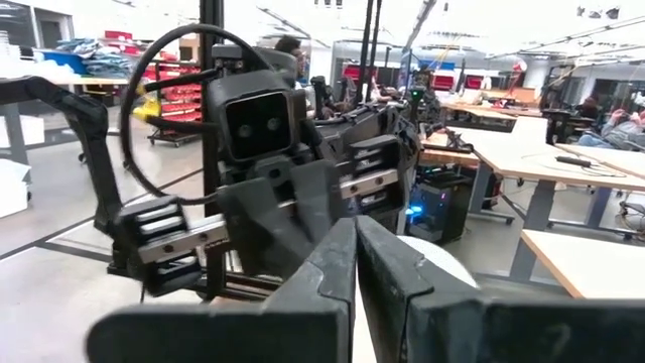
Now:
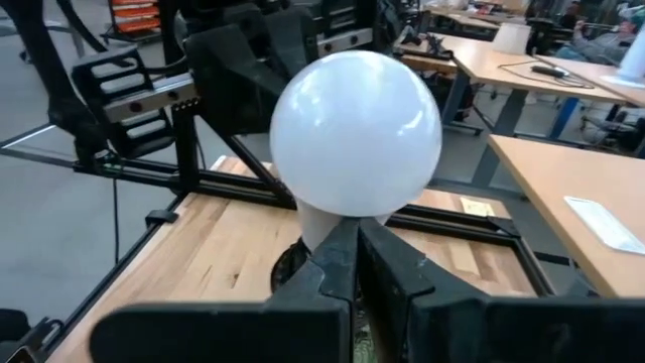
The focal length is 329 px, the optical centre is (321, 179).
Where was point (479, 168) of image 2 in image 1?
[515, 261]
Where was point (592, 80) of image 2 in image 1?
[622, 168]
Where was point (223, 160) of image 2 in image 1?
hidden
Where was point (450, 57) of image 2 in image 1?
[471, 151]
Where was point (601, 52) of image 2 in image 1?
[625, 139]
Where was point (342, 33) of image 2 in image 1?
[368, 174]
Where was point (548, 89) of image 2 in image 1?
[577, 179]
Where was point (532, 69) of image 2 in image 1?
[556, 159]
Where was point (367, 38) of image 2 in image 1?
[392, 178]
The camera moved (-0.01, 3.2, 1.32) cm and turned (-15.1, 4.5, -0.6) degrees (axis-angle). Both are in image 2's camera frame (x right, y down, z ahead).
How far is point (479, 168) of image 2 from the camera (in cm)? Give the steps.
Same point in image 1: (515, 261)
Lens distortion: small
With the camera's turn undone = (515, 261) rotated by (15.1, -4.5, 0.6) degrees = (476, 173)
Disparity in y = 173 - 168 = 5 px, too small to triangulate
Depth: about 197.8 cm
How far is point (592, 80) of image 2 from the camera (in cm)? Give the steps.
Same point in image 1: (622, 168)
Lens distortion: small
With the camera's turn undone = (622, 168) rotated by (15.1, -4.5, 0.6) degrees = (589, 85)
Disparity in y = 85 - 80 = 5 px, too small to triangulate
Depth: about 185.6 cm
